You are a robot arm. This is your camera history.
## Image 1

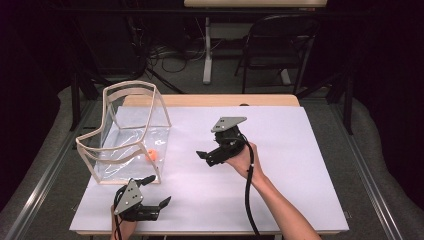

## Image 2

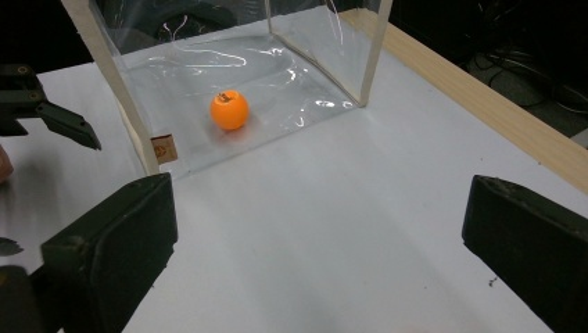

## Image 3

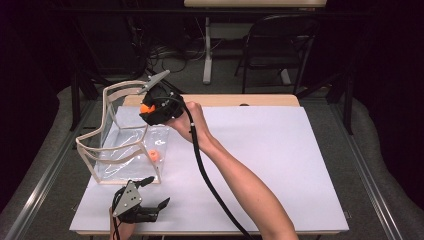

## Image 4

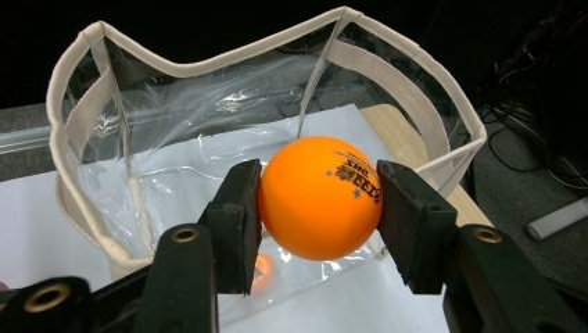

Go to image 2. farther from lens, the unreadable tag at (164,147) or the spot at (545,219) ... The unreadable tag at (164,147)
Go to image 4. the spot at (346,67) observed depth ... 12.4 inches
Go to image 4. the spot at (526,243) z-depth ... 46.2 inches
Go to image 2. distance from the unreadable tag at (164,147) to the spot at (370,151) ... 7.8 inches
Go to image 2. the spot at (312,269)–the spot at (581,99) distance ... 68.6 inches
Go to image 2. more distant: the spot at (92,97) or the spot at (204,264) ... The spot at (92,97)
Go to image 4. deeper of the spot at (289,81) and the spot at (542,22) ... The spot at (542,22)
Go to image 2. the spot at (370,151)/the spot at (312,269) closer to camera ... The spot at (312,269)
